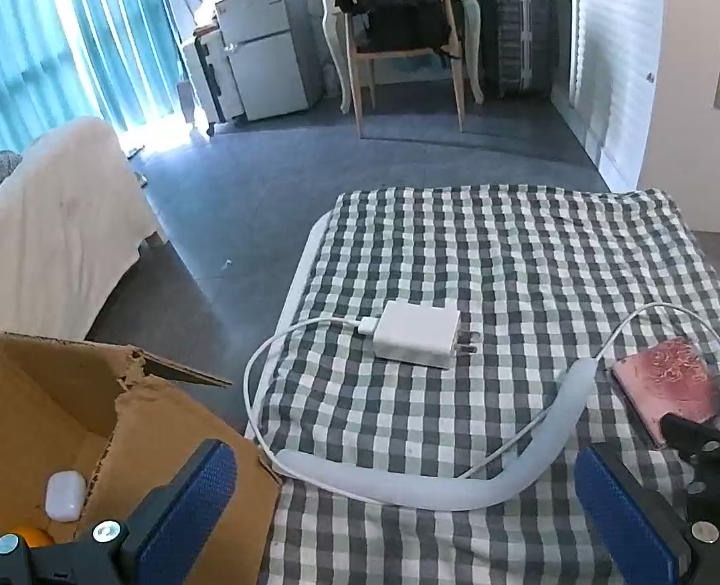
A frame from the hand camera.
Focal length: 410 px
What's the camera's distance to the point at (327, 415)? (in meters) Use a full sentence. The point at (327, 415) is at a depth of 0.243 m.
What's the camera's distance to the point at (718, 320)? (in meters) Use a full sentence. The point at (718, 320) is at a depth of 0.225 m.
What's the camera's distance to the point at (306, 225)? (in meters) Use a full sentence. The point at (306, 225) is at a depth of 1.349 m.
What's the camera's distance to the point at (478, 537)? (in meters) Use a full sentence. The point at (478, 537) is at a depth of 0.169 m.
